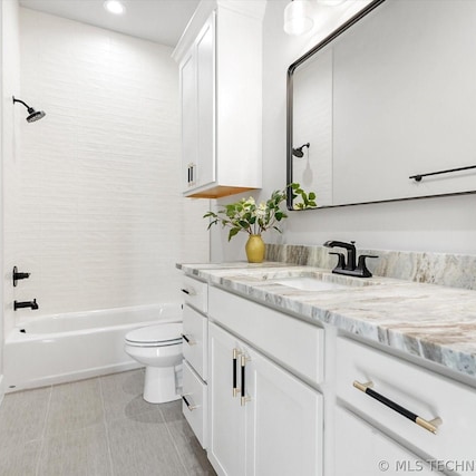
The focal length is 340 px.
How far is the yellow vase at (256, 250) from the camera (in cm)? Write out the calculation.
Edge pixels: (255, 234), (255, 263)
True span ≈ 16.3 cm
Apparent span = 263 - 234 = 29 px
Depth = focal length * true span / apparent span = 340 * 16.3 / 29 = 191.1 cm
